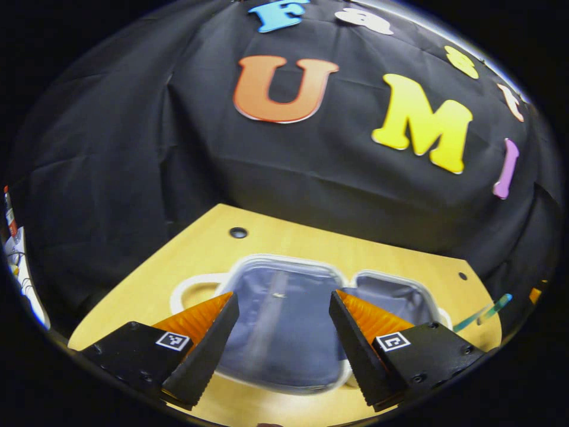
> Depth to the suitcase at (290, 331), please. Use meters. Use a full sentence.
The distance between the lens and the suitcase at (290, 331) is 0.222 meters.
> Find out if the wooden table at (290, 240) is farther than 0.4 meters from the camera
yes
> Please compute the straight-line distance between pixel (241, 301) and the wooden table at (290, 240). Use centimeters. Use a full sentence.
From pixel (241, 301) to the wooden table at (290, 240) it is 27.8 centimeters.
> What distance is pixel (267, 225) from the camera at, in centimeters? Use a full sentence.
Pixel (267, 225) sits 56.5 centimeters from the camera.
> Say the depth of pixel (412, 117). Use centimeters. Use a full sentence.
Pixel (412, 117) appears at a camera distance of 39.1 centimeters.
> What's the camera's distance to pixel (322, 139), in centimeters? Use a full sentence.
Pixel (322, 139) appears at a camera distance of 48.4 centimeters.
